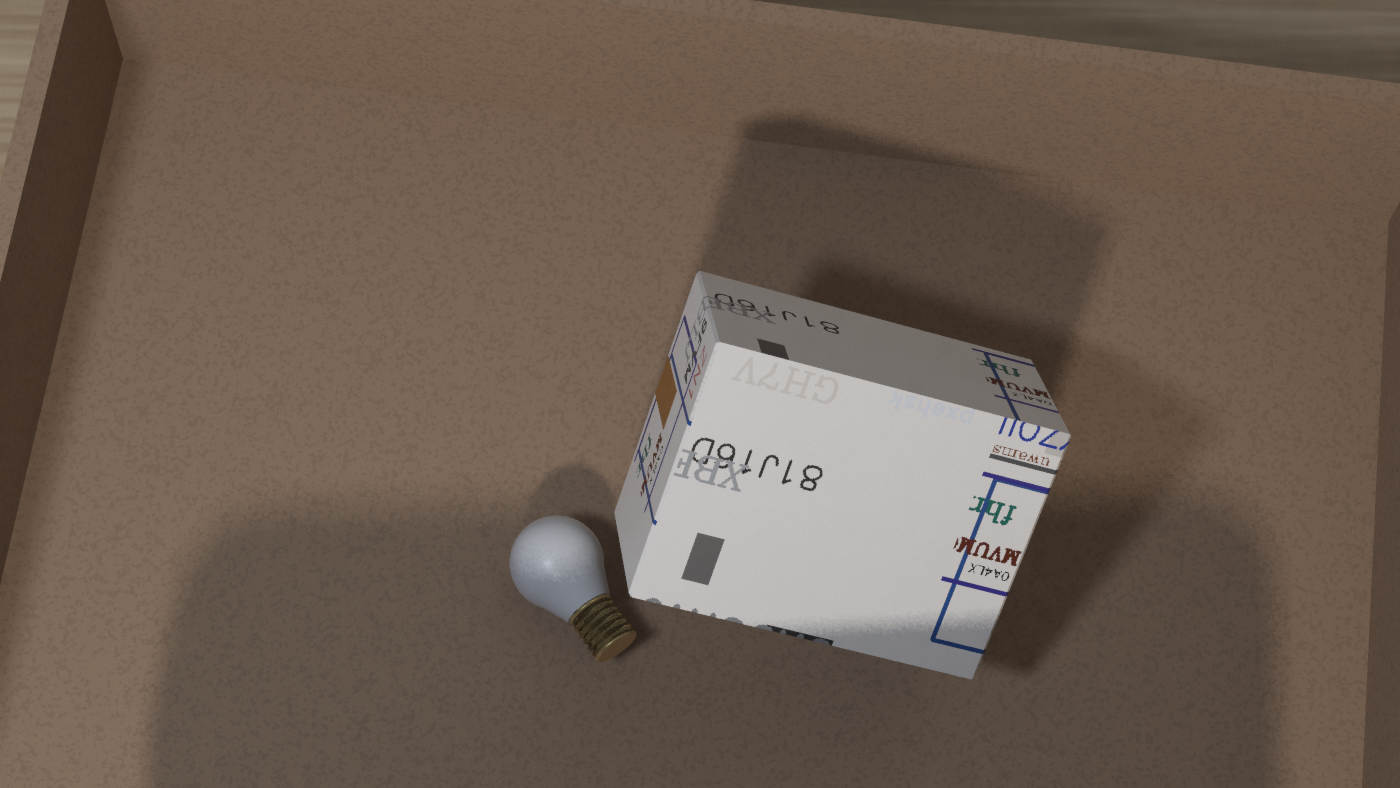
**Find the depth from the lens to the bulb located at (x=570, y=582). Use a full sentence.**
In camera coordinates, the bulb located at (x=570, y=582) has a depth of 0.827 meters.

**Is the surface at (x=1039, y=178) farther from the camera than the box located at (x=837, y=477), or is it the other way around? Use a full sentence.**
Of the surface at (x=1039, y=178) and the box located at (x=837, y=477), the one with the larger depth is the surface at (x=1039, y=178).

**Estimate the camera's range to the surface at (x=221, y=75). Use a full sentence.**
The z-distance from the camera to the surface at (x=221, y=75) is 0.910 meters.

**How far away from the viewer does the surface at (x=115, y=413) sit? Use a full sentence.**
The depth of the surface at (x=115, y=413) is 0.867 meters.

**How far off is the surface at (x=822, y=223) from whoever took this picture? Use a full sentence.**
The camera is separated from the surface at (x=822, y=223) by 0.897 meters.

